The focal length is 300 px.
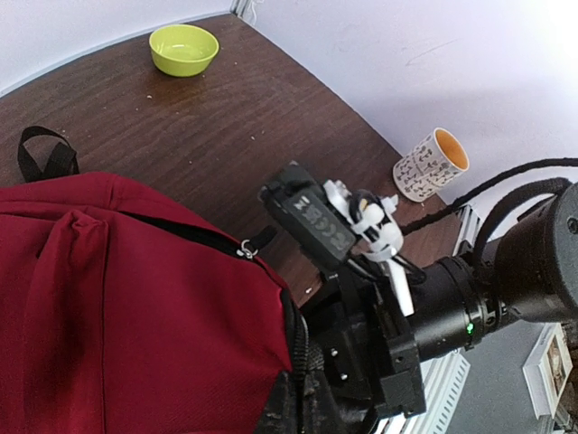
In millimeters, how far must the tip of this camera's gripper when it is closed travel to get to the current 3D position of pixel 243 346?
80

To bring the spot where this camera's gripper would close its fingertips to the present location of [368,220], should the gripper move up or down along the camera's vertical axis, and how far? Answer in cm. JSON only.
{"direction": "up", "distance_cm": 5.6}

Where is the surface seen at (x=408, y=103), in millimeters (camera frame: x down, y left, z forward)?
(-252, -231, 563)

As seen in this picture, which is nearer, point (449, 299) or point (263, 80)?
point (449, 299)

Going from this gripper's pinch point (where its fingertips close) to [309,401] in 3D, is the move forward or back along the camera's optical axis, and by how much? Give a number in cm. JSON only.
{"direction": "back", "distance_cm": 2.0}

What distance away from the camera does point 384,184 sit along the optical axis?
517mm

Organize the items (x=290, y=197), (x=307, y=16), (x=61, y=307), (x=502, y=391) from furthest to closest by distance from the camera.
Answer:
(x=307, y=16)
(x=502, y=391)
(x=61, y=307)
(x=290, y=197)

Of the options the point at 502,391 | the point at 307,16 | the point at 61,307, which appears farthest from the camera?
the point at 307,16

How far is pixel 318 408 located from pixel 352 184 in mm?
437

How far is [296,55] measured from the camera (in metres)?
0.64

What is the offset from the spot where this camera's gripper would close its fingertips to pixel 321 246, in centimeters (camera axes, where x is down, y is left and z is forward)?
(-4.4, -1.0, 4.6)

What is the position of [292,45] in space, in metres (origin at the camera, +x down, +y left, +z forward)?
(-0.423, 0.010, 0.629)

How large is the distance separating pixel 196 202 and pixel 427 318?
0.29 metres

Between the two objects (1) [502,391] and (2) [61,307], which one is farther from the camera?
(1) [502,391]

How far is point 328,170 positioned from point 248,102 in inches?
6.75

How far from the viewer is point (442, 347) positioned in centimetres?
14.5

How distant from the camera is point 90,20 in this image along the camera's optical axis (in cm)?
34.3

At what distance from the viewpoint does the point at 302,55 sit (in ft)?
2.08

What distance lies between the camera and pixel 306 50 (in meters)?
0.62

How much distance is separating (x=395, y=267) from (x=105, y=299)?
0.577ft

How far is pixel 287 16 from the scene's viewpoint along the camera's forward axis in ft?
1.93

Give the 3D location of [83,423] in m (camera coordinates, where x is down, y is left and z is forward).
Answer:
(0.123, 0.132, 0.129)

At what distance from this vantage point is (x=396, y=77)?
54.5 centimetres

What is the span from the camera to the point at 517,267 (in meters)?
0.11

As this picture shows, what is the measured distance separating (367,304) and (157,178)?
0.978 ft

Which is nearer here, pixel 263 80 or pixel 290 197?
pixel 290 197

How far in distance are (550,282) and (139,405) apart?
21.9 centimetres
